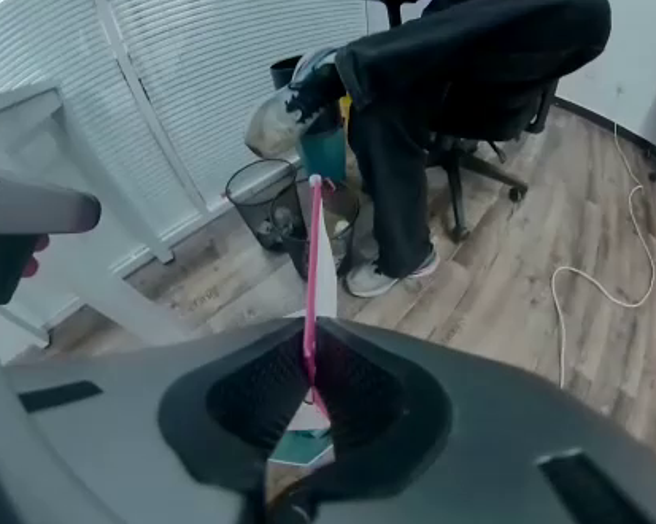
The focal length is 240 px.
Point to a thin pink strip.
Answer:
[313,280]

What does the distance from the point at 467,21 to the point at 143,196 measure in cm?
103.4

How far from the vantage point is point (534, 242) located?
0.727 meters

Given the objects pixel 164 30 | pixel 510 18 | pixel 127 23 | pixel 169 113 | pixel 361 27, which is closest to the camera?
pixel 510 18

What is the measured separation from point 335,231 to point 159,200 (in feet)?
2.310

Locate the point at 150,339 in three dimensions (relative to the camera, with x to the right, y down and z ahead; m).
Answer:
(-0.340, 0.167, 0.410)

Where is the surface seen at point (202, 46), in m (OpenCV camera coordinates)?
(-0.411, -0.666, 0.509)

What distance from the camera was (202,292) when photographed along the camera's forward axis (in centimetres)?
78.5

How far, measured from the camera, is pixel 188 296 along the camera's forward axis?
783 millimetres

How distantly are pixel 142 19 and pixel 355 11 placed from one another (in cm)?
89.3

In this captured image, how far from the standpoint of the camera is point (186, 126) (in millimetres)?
667

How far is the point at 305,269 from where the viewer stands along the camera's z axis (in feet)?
2.447

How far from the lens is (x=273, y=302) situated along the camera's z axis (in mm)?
749

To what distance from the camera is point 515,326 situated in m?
0.608

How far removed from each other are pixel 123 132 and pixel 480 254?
4.093ft

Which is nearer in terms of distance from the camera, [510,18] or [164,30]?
[510,18]

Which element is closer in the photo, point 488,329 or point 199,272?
point 488,329

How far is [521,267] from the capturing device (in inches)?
27.18
